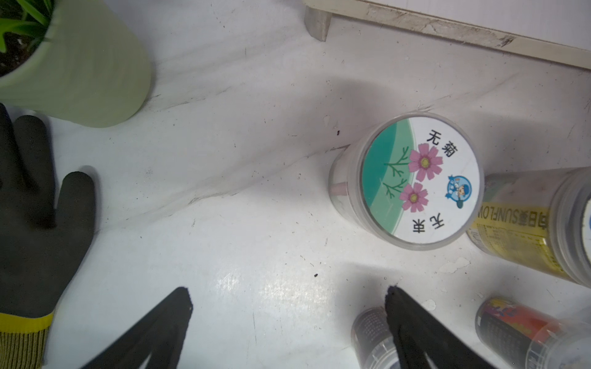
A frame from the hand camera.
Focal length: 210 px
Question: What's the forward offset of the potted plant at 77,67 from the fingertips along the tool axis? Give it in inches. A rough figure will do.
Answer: 4 inches.

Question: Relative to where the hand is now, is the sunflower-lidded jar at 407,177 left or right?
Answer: Right.

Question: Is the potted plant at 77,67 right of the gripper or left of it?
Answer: Left.

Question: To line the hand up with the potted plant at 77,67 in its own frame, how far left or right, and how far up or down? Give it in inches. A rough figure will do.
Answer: Left 6 inches; up 4 inches.

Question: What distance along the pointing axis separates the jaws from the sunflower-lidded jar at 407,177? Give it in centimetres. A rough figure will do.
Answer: 5 centimetres.

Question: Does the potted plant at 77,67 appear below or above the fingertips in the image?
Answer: Above.

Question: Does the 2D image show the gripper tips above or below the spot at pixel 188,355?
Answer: Above.

